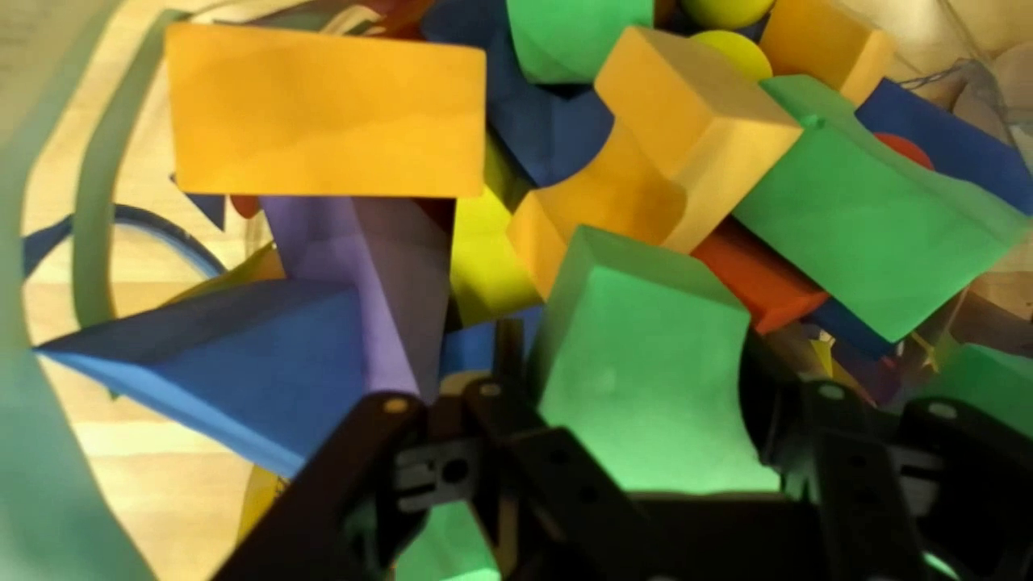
is a 6 cm opening between the fingers too small for the orange-yellow block at pixel <317, 114>?
no
To place the bright green block at pixel <636, 352> at the orange-yellow block at pixel <317, 114>, which direction across the image would it travel, left or right?
left
To bring the bright green block at pixel <636, 352> over to the orange-yellow block at pixel <317, 114>, does the robot need to move it down or up in the image?
up
